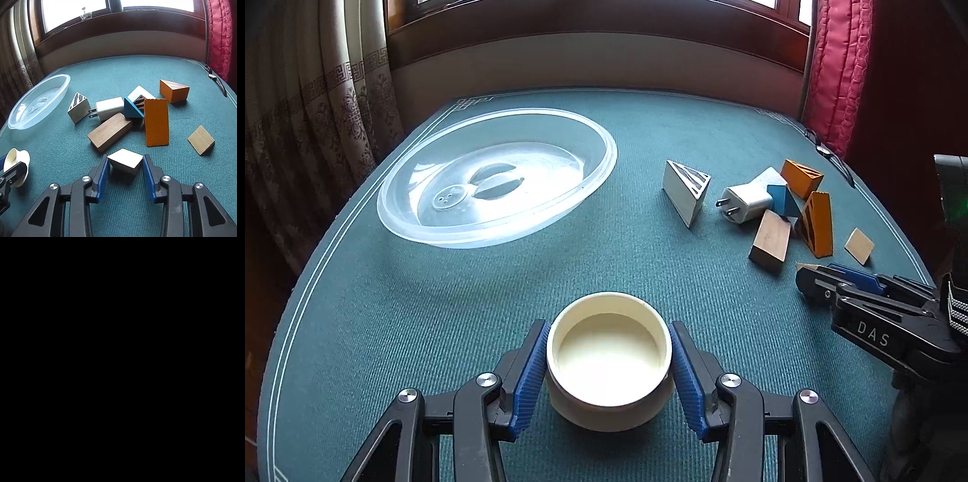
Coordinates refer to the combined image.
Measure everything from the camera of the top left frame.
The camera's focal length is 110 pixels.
### Out of the spot at [126, 55] and the blue wedge @ [131, 110], which one is the farther away?
the spot at [126, 55]

### Give me the depth of the pale wooden block @ [125, 160]. Report lengths in cm. No need to be exact.
11 cm

### Judge whether the white plug adapter @ [110, 107] lies more than 10 cm away from the camera.
yes

### What's nearer the camera in this picture, the spot at [76, 76] or the brown wooden block @ [110, 133]?
the brown wooden block @ [110, 133]

### In this picture, how far from the camera is the spot at [73, 100]? Report lengths in cm. No need to be exact.
18 cm

### Of the spot at [126, 72] and the spot at [179, 110], is the latter farther from the camera?
no

### Depth of the spot at [193, 115] from the viewer? Report lengths in cm. No need to be exact.
16 cm

